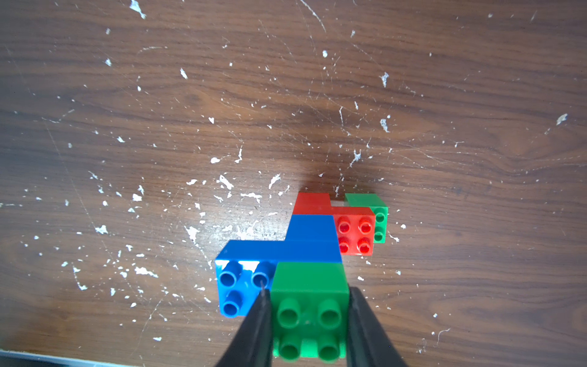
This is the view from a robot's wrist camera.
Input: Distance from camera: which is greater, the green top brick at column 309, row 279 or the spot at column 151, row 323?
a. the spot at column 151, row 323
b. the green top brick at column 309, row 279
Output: a.
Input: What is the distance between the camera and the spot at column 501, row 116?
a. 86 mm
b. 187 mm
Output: b.
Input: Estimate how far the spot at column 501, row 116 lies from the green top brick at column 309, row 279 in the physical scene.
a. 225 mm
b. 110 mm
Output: a.
